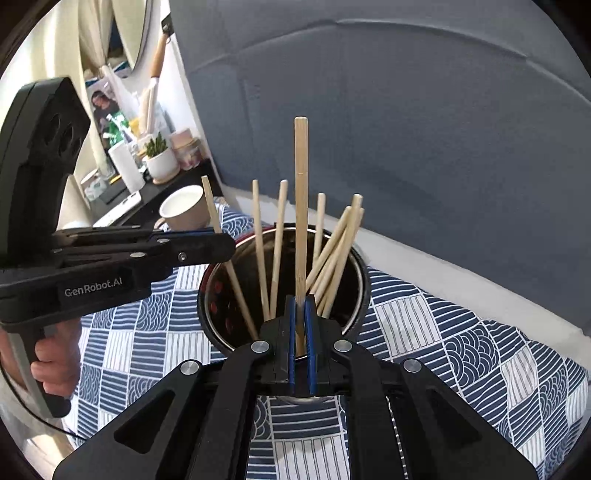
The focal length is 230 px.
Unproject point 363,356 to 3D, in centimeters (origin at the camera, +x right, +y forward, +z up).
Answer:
(2.5, 7.4, -4.1)

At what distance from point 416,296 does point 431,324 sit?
1.83 inches

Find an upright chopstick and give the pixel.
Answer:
[301, 207]

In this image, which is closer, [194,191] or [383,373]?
[383,373]

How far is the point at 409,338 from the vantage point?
239 mm

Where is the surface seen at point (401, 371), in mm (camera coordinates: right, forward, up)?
(37, 65, -44)

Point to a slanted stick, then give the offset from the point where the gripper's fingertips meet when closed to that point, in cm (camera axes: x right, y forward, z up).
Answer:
(238, 291), offset (-4.2, 2.9, 0.3)

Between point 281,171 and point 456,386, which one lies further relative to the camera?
point 281,171

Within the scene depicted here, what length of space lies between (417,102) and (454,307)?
26.4 centimetres

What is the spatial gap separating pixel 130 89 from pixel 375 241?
933 mm

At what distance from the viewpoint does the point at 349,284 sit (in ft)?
0.453

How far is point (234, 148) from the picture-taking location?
1.436ft

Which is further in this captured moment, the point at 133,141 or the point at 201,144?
the point at 133,141

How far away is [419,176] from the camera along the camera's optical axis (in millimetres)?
243

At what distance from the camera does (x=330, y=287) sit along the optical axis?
14.2 centimetres

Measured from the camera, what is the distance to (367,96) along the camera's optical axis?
0.214 metres

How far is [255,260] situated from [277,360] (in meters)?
0.104

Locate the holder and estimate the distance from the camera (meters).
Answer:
[362,281], 0.128 meters

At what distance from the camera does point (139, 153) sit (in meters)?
0.572

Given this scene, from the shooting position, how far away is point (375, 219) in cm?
33.9
